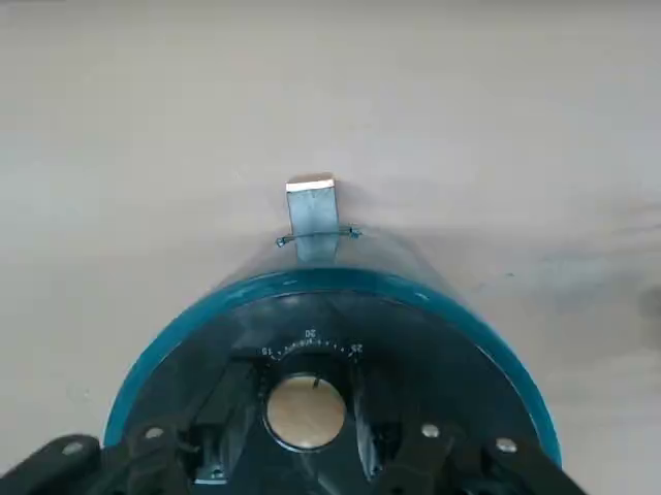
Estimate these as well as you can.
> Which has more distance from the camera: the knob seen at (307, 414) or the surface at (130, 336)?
surface at (130, 336)
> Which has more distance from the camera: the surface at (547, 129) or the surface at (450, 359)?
surface at (547, 129)
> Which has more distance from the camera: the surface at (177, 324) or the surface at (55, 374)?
surface at (55, 374)
